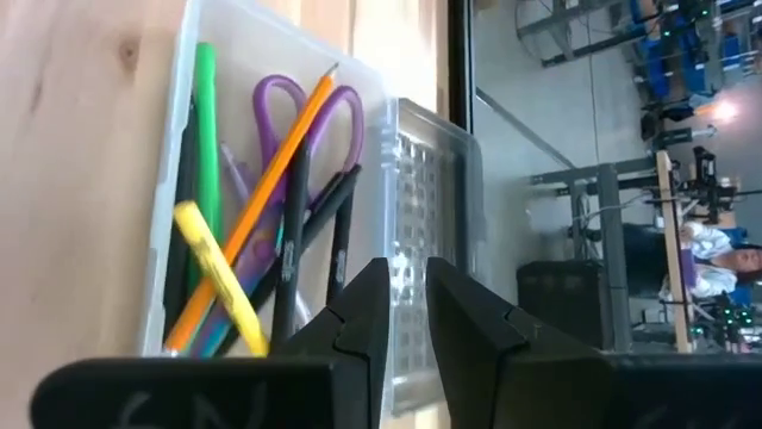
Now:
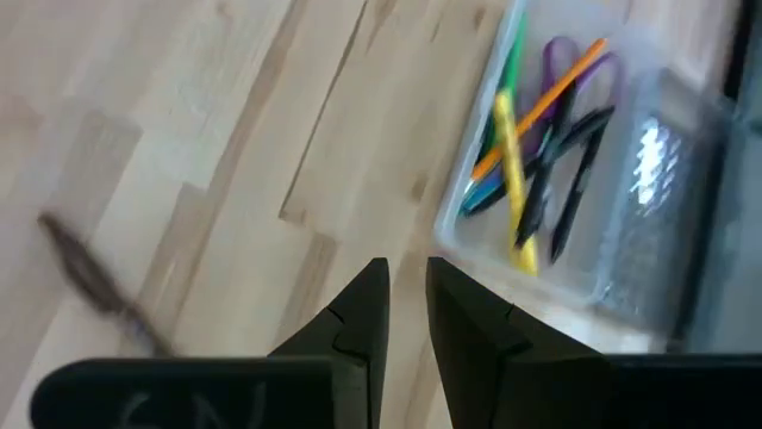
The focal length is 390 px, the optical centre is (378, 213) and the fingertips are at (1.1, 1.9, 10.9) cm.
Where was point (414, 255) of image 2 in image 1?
out of view
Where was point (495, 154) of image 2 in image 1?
[204, 293]
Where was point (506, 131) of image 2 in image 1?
[213, 260]
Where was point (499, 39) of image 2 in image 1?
[172, 87]
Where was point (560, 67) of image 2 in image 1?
[281, 124]
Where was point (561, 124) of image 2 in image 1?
[296, 208]
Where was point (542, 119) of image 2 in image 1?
[270, 207]
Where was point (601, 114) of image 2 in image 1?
[345, 182]
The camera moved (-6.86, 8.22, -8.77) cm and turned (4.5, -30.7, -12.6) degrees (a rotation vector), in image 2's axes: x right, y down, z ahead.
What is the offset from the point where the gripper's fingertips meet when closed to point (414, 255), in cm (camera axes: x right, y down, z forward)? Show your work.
Same point in image 1: out of view, so can't triangulate
Depth by eye ≈ 26.8 cm
Right of the camera = (x − centre x) × depth / focal length = (414 − 378) × 26.8 / 390 = 2.5 cm
Down from the camera = (y − centre y) × depth / focal length = (255 − 213) × 26.8 / 390 = 2.9 cm
Offset = (right, down, depth) − fingertips = (2.5, 2.9, 26.8) − (1.1, 1.9, 10.9) = (1.4, 1.0, 15.9) cm
Between the fingers? no
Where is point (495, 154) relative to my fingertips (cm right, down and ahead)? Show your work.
Same point in image 1: (204, 293)
Lens distortion: small
With the camera's turn undone = (204, 293) rotated by (-4.5, 30.7, 12.6) degrees = (406, 302)
Shift in y = 302 − 154 = 148 px
Pixels from centre = 302 − 213 = 89 px
Depth = (focal length × move down − pixels from centre × move ahead) / shift = (390 × 8.22 − 89 × (-8.77)) / 148 = (3205.8 − (-780.53)) / 148 = 3986.33 / 148 = 26.9 cm
Right of the camera = (x − centre x) × depth / focal length = (495 − 378) × 26.9 / 390 = 8.1 cm
Down from the camera = (y − centre y) × depth / focal length = (154 − 213) × 26.9 / 390 = -4.1 cm
Offset = (right, down, depth) − fingertips = (8.1, -4.1, 26.9) − (1.1, 1.9, 10.9) = (7.0, -6.0, 16.0) cm
Between the fingers? no
